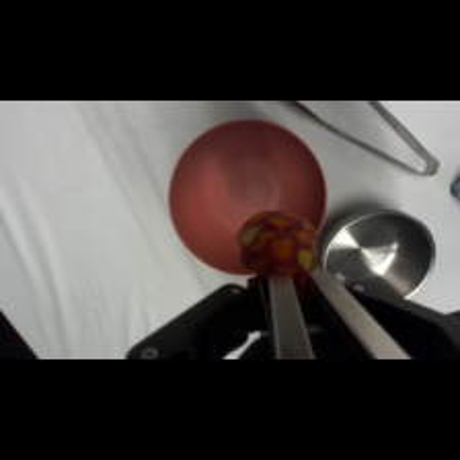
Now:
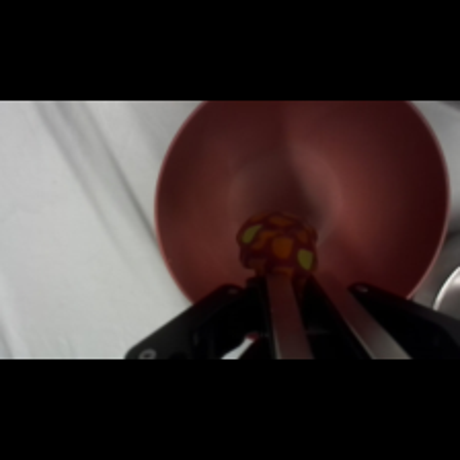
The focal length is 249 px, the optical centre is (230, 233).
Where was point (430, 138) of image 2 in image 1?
[316, 162]
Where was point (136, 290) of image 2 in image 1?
[148, 247]
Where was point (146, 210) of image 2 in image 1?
[157, 194]
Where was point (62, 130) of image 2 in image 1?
[102, 139]
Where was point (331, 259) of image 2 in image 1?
hidden
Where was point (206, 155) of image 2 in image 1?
[198, 162]
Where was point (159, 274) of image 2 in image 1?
[163, 236]
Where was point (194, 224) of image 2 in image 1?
[189, 204]
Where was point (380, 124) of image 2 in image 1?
[295, 151]
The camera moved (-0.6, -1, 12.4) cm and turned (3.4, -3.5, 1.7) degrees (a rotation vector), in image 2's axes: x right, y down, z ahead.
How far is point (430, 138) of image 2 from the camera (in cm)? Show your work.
In image 1: (316, 162)
Lens distortion: small
Corrected for the turn = (316, 162) rotated by (-3.4, 3.5, -1.7) degrees = (330, 174)
Parallax in x = 330 - 430 = -100 px
Pixels from centre = 330 - 230 = 100 px
Depth = (focal length * move right - pixels from centre * move ahead) / parallax = (249 * (-0.6) - 100 * 12.4) / (-100) = (-149.4 - 1240) / (-100) = -1389.4 / (-100) = 13.9 cm
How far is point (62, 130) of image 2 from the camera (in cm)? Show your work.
In image 1: (102, 139)
Lens distortion: small
Corrected for the turn = (102, 139) rotated by (-3.4, 3.5, -1.7) degrees = (121, 161)
Parallax in x = 121 - 62 = 59 px
Pixels from centre = 121 - 230 = -109 px
Depth = (focal length * move right - pixels from centre * move ahead) / parallax = (249 * (-0.6) - (-109) * 12.4) / 59 = (-149.4 - (-1351.6)) / 59 = 1202.2 / 59 = 20.4 cm
